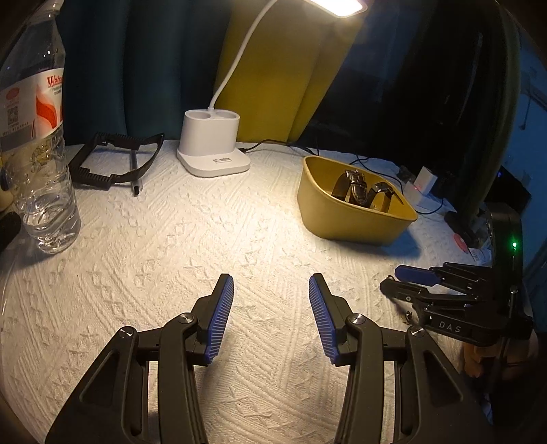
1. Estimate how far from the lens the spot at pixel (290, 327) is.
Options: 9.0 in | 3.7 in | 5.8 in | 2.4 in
5.8 in
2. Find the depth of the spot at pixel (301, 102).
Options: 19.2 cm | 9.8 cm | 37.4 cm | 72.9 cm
37.4 cm
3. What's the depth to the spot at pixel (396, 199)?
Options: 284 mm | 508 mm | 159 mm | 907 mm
284 mm
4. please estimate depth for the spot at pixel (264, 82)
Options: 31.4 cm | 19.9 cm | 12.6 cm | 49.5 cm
31.4 cm
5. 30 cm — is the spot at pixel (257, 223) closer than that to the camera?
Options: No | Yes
Yes
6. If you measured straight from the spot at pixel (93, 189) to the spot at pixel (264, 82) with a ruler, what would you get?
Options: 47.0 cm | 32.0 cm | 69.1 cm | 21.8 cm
32.0 cm
